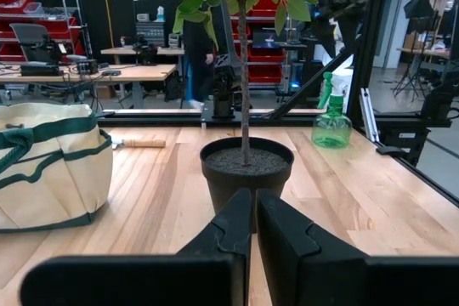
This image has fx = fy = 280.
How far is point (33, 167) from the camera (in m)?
0.318
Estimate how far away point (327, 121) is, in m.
0.628
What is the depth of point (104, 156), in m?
0.370
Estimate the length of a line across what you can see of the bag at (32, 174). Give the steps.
True size ~ 17.1 cm
Edges: (27, 103), (37, 229)
Size in the image = sqrt((37 - 27)**2 + (229 - 103)**2) = 126 px
